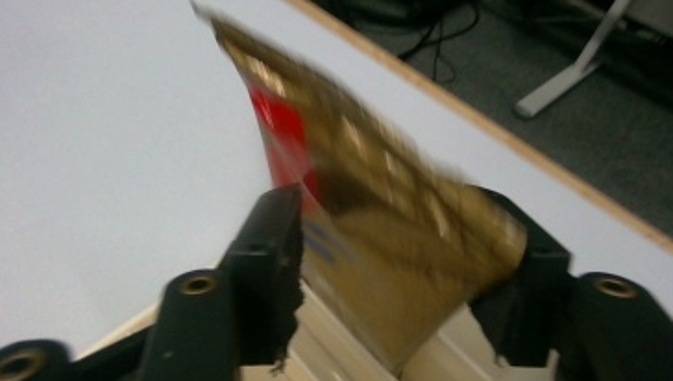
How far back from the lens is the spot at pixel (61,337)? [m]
I'd say 0.225 m.

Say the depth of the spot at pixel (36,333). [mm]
225 mm.

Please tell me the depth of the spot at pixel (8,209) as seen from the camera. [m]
0.273 m, roughly.

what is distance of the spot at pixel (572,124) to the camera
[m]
About 1.325 m.

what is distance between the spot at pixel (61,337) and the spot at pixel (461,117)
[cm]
Around 33.3 cm.

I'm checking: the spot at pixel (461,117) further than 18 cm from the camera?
yes

